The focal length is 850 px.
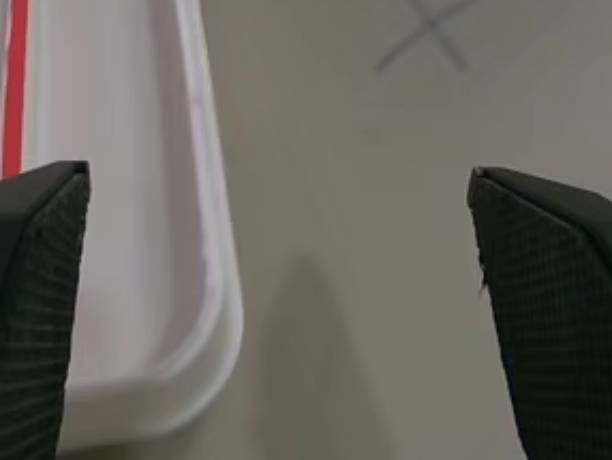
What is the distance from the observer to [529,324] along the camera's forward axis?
0.090 m

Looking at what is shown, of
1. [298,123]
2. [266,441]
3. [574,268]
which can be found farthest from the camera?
[298,123]

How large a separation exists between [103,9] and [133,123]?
38mm

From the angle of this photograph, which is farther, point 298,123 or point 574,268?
point 298,123

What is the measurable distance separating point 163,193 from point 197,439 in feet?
0.164

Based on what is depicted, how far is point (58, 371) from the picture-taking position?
0.083m

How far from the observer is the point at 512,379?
0.096 m

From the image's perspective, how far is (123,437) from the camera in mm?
135

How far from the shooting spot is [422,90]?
17.6 centimetres

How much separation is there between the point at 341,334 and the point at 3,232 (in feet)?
0.258

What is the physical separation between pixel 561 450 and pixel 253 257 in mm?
81

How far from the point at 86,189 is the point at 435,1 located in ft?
0.363

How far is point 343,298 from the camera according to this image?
0.148m

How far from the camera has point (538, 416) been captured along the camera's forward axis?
3.48 inches

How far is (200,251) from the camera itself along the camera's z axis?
0.148 meters

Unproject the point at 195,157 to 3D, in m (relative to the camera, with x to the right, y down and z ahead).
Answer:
(-0.021, -0.014, 0.157)

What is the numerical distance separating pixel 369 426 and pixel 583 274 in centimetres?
6.3

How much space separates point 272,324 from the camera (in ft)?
0.481

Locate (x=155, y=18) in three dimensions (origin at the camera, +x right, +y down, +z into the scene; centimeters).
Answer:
(-3.5, -4.9, 19.1)

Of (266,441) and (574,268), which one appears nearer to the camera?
(574,268)

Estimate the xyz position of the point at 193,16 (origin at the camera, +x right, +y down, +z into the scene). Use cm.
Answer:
(-2.3, -4.5, 17.1)

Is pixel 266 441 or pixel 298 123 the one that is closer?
pixel 266 441

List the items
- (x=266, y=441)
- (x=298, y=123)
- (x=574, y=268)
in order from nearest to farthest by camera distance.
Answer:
(x=574, y=268) < (x=266, y=441) < (x=298, y=123)
